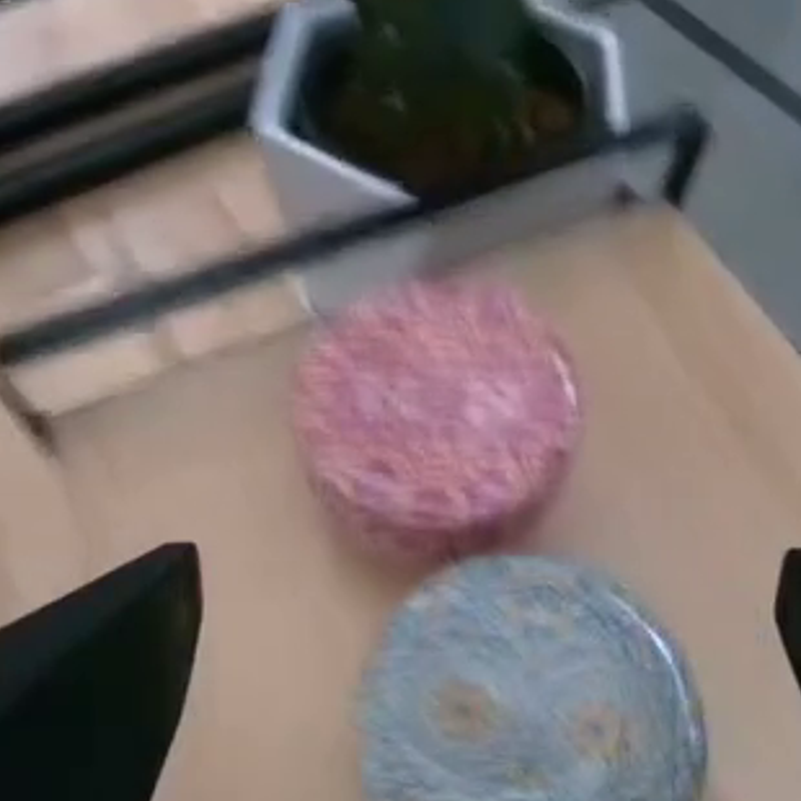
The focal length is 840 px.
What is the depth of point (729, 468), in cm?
21.3
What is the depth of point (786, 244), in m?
1.540
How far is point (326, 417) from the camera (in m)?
0.173
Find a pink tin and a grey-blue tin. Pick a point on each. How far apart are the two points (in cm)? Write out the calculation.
Pink tin: at (437, 406), depth ≈ 17.4 cm
Grey-blue tin: at (533, 719), depth ≈ 14.1 cm
Difference across the image ≈ 5.6 cm
Depth difference = 17.4 - 14.1 = 3.3 cm
Straight-line distance = √(difference across the image² + depth difference²) = √(5.6² + 3.3²) = 6.5 cm
